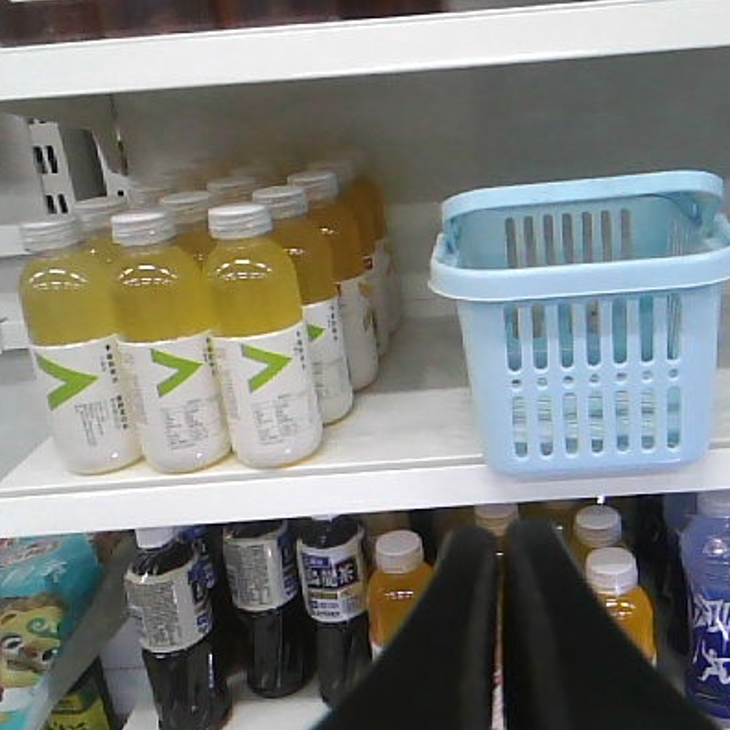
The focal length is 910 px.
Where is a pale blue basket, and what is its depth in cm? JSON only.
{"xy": [585, 284], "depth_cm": 53.7}
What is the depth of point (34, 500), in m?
0.655
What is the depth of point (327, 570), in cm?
79.8
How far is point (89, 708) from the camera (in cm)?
109.0
